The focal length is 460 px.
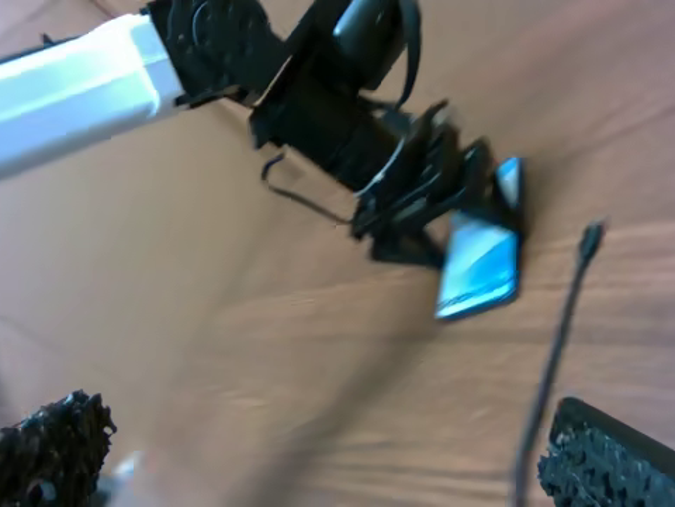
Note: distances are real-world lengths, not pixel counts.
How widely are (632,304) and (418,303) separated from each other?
0.18 metres

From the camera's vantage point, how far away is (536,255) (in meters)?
0.33

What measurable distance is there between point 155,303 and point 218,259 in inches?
6.85

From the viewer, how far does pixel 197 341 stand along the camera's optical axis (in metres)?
0.89

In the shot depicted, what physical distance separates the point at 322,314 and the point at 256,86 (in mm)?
323

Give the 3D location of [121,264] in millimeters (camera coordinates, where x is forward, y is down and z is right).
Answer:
(972, 23, -465)

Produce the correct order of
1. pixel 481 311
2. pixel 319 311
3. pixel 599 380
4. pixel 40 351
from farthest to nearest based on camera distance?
pixel 40 351 → pixel 319 311 → pixel 481 311 → pixel 599 380

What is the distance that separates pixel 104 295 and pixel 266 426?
62.5 centimetres

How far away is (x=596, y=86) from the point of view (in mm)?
400

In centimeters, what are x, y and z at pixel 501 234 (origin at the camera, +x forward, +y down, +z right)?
(35.7, -1.5, 12.8)

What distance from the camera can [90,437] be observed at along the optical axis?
3.44 inches

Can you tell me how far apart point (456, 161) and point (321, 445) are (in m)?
0.26

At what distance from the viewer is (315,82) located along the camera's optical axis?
11.74 inches

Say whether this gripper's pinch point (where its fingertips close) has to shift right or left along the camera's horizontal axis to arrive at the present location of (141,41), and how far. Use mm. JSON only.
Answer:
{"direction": "left", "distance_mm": 108}

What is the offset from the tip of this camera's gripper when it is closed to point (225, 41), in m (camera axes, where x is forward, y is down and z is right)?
(0.165, -0.156, -0.063)

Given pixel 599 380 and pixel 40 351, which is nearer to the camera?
pixel 599 380

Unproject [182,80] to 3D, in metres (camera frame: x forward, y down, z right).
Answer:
(0.263, -0.101, -0.091)

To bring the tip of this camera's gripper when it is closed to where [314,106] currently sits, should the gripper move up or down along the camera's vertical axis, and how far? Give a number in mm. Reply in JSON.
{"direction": "up", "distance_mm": 130}

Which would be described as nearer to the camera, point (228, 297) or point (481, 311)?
point (481, 311)

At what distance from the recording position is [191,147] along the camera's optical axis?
1.10 m

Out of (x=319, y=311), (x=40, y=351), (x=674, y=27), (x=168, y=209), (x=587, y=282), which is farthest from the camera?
(x=168, y=209)

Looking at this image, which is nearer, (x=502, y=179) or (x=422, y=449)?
(x=422, y=449)

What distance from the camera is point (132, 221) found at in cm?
100.0

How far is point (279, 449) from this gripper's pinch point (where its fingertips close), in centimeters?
38.5

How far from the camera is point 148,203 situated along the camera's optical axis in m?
1.02

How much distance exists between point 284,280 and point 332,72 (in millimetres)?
453

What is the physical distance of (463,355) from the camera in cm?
33.1
